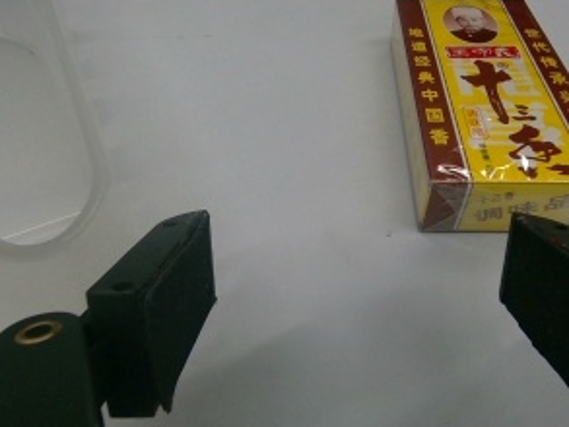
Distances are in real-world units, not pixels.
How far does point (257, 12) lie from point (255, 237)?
0.510ft

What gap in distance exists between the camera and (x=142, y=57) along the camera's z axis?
21.7 cm

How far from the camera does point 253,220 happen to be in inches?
5.77

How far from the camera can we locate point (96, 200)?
15.9 cm

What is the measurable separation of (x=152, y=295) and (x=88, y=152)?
5.04 inches

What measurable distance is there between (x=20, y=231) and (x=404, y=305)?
13.2cm

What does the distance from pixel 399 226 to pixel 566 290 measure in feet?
0.226

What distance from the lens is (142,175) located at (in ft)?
0.539

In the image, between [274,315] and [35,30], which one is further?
[35,30]

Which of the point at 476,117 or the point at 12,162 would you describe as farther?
the point at 12,162

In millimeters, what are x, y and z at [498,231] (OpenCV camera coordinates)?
(71, 6, 134)

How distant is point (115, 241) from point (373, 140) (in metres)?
0.102

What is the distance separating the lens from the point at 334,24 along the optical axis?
8.89 inches

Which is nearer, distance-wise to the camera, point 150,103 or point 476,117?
point 476,117

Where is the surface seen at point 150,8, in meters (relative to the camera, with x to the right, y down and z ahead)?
(-0.077, -0.118, 0.249)

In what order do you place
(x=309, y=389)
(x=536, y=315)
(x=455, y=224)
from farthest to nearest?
(x=455, y=224)
(x=309, y=389)
(x=536, y=315)

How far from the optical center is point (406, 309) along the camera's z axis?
12.2 centimetres

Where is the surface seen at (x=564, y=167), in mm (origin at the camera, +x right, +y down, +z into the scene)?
(83, -13, 118)

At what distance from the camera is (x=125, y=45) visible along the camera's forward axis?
22.5 cm

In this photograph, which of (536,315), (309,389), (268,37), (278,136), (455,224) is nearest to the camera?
(536,315)

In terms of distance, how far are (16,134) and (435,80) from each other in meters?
0.172

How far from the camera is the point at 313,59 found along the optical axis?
0.206 metres

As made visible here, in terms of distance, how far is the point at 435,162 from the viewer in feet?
0.406
